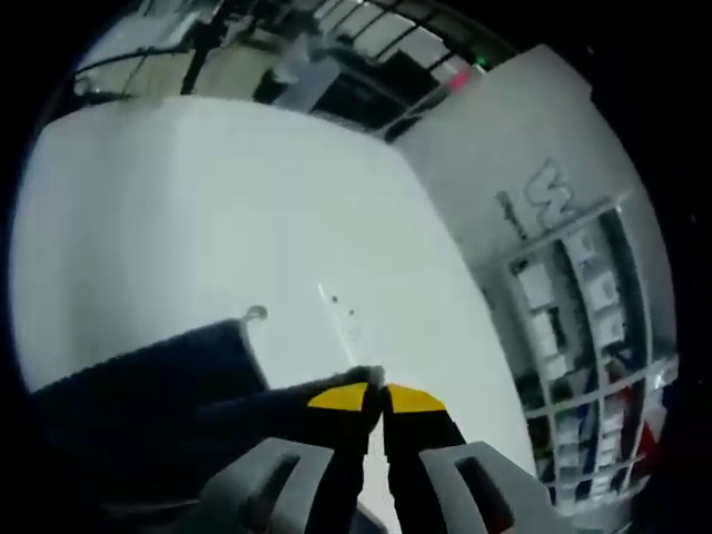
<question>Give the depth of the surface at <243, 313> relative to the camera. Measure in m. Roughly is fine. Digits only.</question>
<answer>0.23</answer>
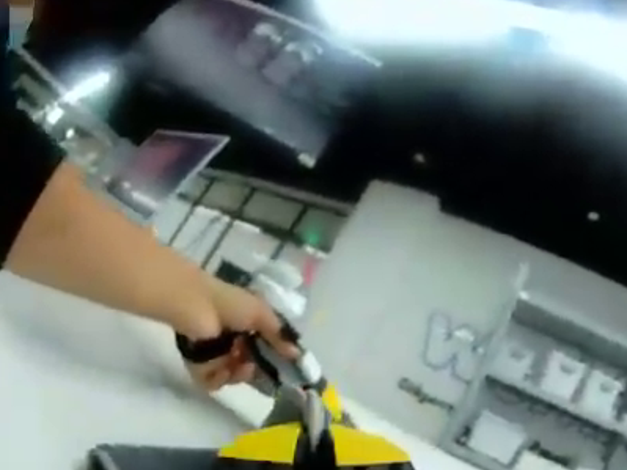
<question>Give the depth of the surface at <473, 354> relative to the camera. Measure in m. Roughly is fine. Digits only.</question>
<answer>2.41</answer>
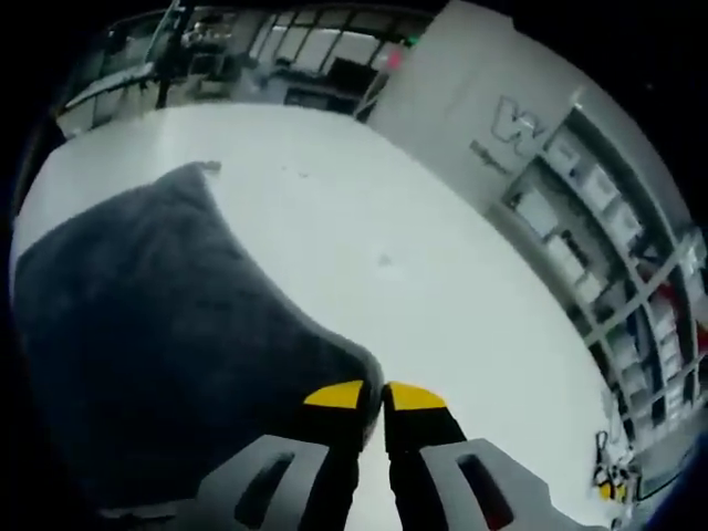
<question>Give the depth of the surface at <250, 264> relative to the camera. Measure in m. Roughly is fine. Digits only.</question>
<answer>0.20</answer>
